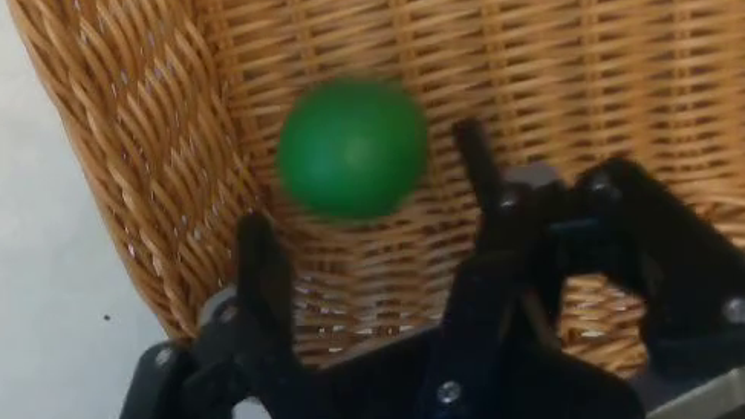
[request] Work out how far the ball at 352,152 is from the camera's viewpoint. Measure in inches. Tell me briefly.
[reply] In this image, the depth of the ball at 352,152 is roughly 9.8 in.
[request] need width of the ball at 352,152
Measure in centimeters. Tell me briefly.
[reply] The physical width of the ball at 352,152 comes out to 4.1 cm.
